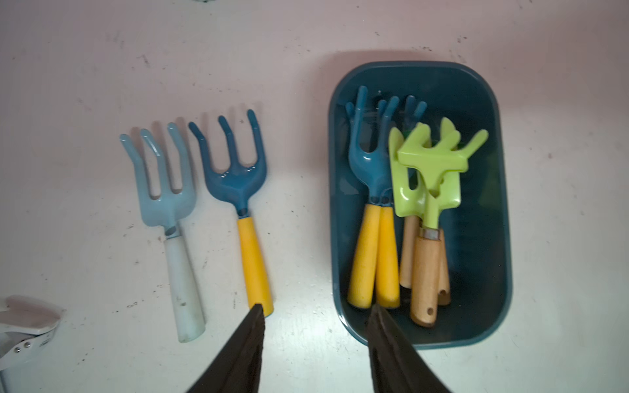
Suppose the yellow handle @ <254, 262> is slid to the right in the camera's view while the gripper stays still. Relative to the gripper, is the yellow handle @ <254, 262> moving toward it or away from it?
toward it
If a curtain were drawn across the photo starting from the right edge, would the dark teal storage box @ <477, 266> be hidden before the centre is?
yes
